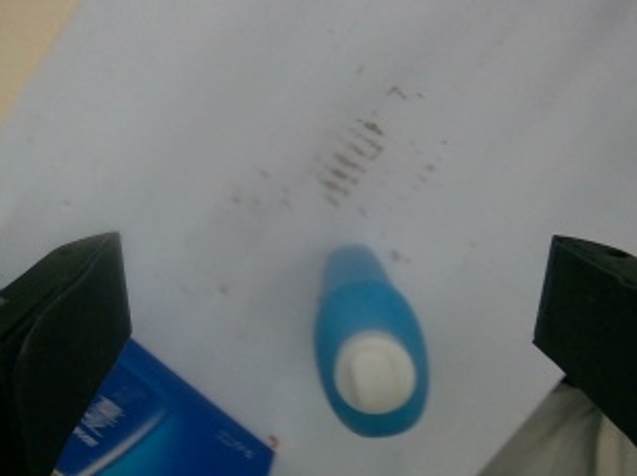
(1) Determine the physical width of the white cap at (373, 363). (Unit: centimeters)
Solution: about 3.4 cm
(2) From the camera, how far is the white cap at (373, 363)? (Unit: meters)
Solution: about 0.196 m
